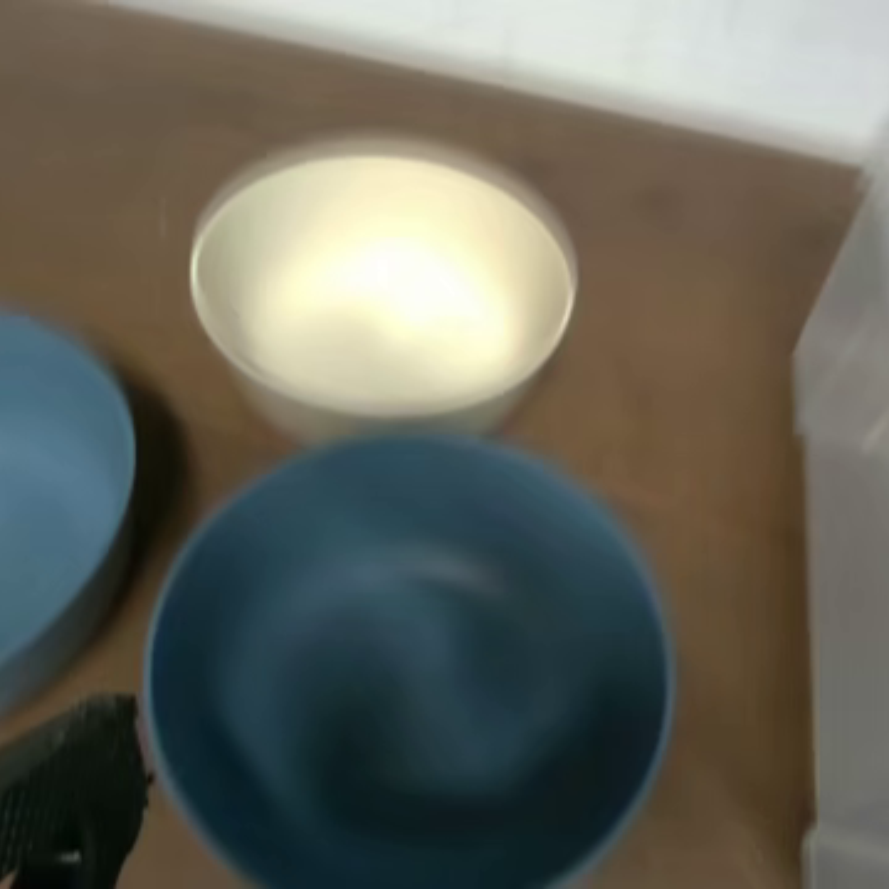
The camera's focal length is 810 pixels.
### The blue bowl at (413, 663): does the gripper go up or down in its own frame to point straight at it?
down

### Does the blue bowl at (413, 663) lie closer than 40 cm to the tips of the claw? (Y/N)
Y

